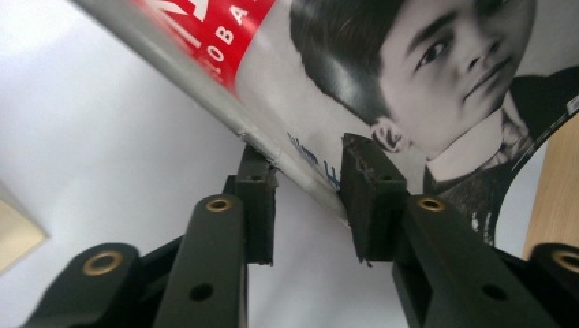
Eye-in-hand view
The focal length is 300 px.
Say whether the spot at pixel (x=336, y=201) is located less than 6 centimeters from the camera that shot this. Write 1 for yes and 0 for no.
0
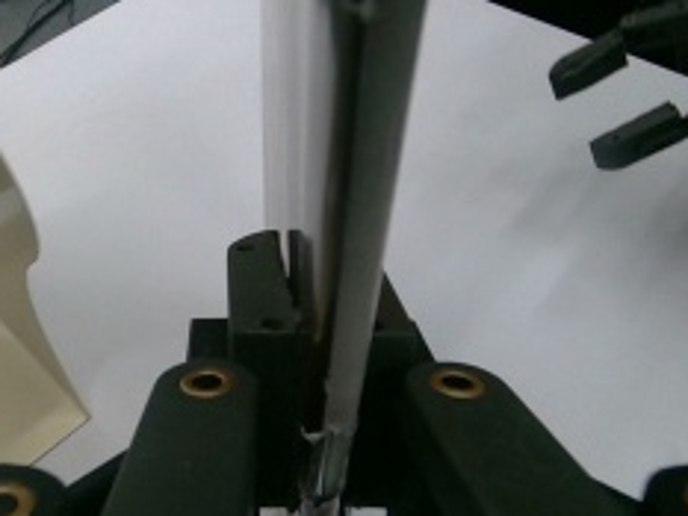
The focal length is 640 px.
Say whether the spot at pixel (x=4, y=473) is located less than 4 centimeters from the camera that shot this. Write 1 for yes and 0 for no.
0
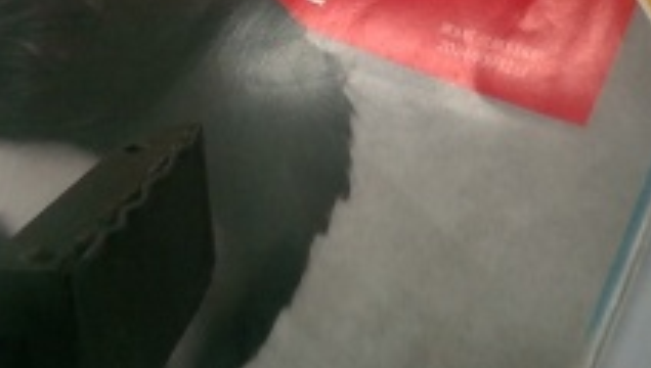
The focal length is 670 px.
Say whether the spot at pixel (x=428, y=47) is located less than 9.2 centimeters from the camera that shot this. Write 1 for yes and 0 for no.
0
